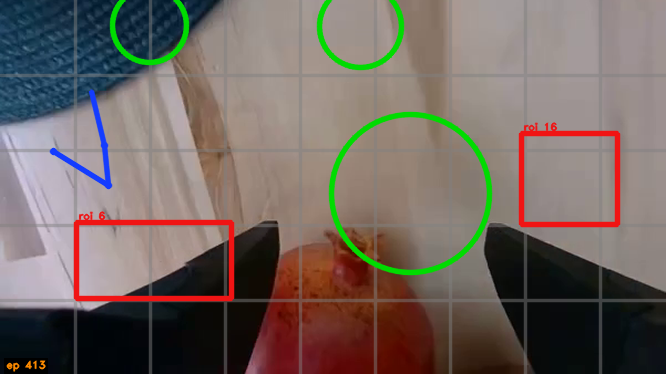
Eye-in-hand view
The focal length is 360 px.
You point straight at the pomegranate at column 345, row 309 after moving 14 millimetres to the left and 25 millimetres down.
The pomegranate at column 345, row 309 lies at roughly 117 millimetres from the camera.
